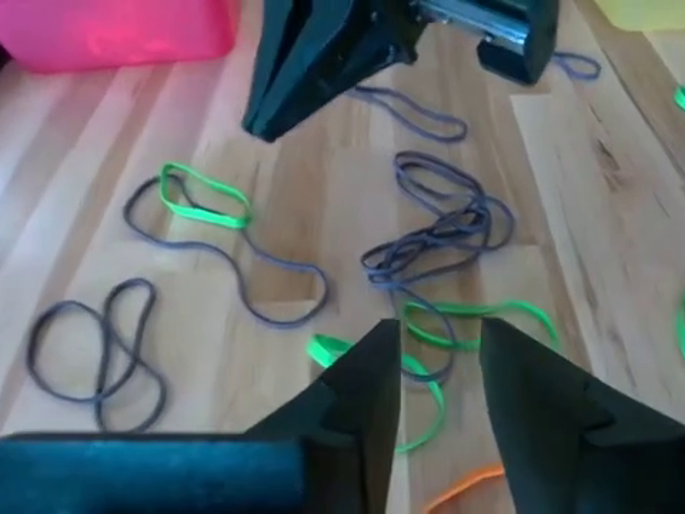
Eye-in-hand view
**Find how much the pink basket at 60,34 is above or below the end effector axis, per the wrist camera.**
0.098 metres up

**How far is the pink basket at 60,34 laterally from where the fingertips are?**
0.273 metres left

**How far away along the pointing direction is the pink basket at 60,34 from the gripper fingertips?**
0.289 metres

